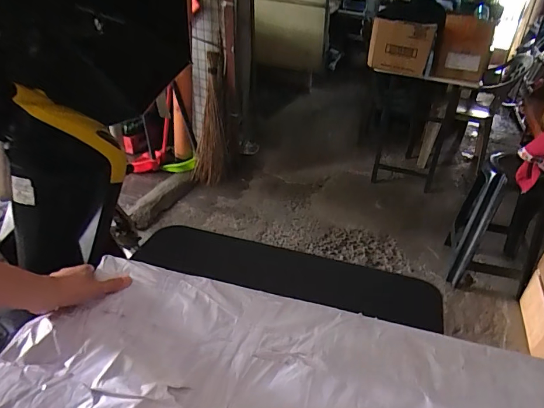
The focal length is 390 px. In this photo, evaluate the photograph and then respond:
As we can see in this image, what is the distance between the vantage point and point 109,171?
1322 mm

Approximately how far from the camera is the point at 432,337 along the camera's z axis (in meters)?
0.596

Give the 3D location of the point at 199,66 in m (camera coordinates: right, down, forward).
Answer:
(-0.414, -0.816, 2.431)

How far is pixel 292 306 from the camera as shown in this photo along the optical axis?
2.173 feet

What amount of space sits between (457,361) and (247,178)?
2.085 meters

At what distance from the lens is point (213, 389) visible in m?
0.535

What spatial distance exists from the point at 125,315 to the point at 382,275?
467 mm

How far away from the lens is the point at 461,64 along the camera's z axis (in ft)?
6.852

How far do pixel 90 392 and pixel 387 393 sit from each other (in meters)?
0.385

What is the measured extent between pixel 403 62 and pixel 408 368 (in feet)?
6.079

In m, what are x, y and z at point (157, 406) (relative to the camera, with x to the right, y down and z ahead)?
(-0.137, 0.251, 0.519)

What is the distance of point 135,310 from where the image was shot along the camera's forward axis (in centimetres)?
66.5

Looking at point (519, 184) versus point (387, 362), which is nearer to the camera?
point (387, 362)

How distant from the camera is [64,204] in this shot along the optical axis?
1.300 meters

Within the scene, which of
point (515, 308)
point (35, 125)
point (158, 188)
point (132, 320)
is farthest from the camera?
point (158, 188)

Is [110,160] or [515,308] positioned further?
[515,308]

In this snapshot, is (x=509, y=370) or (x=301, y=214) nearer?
(x=509, y=370)

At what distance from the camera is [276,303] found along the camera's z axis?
671 millimetres

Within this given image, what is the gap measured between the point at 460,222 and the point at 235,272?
4.784 ft

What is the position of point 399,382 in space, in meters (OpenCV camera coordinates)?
(0.179, 0.249, 0.530)

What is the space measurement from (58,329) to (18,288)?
9.8 centimetres

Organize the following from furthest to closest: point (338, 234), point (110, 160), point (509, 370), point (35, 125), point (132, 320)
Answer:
point (338, 234), point (110, 160), point (35, 125), point (132, 320), point (509, 370)

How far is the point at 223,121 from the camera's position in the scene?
8.302 feet
